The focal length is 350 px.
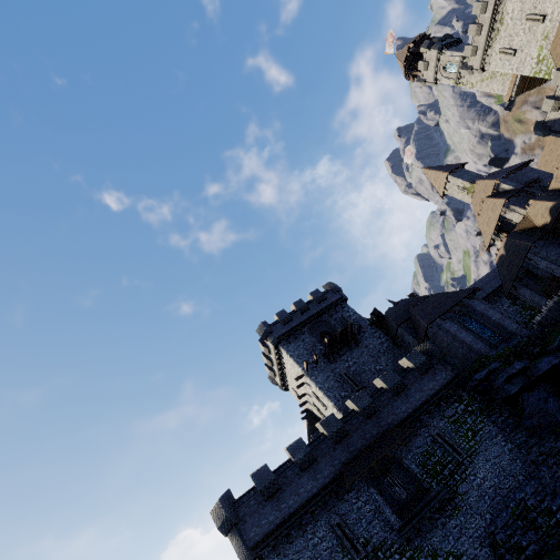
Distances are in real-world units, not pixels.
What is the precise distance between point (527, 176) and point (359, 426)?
3716 cm

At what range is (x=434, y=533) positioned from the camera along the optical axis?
21.1 metres

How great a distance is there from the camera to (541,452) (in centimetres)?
2344

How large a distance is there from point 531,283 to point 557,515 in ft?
70.7

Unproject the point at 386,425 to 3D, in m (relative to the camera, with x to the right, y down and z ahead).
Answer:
(7.77, 10.61, 25.73)

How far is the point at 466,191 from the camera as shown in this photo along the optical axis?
1966 inches

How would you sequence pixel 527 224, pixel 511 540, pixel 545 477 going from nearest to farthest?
pixel 511 540 < pixel 545 477 < pixel 527 224

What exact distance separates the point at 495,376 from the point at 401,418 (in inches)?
309

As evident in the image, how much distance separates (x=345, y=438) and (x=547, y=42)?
182 ft

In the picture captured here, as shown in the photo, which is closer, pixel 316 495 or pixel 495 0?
pixel 316 495

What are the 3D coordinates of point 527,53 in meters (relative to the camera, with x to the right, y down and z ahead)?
(33.37, -30.43, 48.96)

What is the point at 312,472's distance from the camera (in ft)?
78.5

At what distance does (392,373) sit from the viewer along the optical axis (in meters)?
28.1

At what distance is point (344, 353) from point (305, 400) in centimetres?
789

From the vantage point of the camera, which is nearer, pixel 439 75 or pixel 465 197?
pixel 465 197

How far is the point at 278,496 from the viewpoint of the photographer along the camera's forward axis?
23136mm

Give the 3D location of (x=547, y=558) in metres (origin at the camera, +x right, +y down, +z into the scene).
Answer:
(13.95, 14.53, 18.38)

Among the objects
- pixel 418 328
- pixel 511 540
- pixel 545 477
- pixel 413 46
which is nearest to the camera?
pixel 511 540

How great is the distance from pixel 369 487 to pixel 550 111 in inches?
1929

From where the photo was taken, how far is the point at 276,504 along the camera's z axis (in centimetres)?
2281

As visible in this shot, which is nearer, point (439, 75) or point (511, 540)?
point (511, 540)

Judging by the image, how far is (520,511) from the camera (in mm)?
21118

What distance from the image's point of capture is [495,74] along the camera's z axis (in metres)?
55.7
